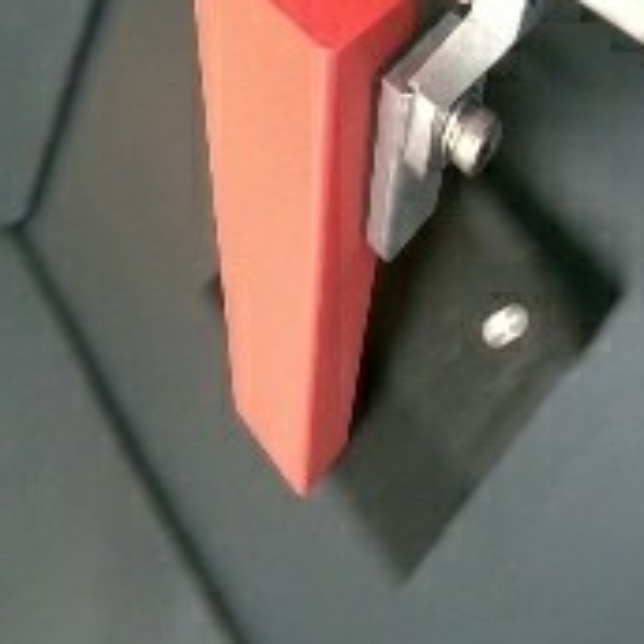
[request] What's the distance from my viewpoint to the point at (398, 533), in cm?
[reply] roughly 22.2 cm
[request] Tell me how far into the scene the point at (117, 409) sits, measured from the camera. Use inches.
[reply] roughly 13.8 in
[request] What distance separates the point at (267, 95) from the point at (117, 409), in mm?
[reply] roughly 272 mm
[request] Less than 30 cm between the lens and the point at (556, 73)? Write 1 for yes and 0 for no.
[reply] 1
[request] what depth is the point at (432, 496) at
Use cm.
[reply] roughly 22.7 cm
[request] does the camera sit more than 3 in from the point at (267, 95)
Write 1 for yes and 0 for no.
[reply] 1
